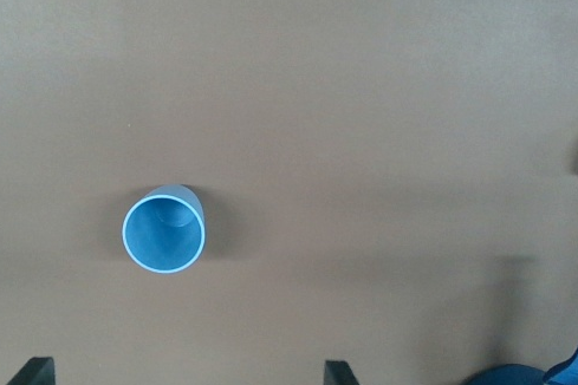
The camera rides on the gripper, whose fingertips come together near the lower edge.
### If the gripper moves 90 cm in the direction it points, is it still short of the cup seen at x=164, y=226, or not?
No.

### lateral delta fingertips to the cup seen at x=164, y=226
That's 5.4 cm left.

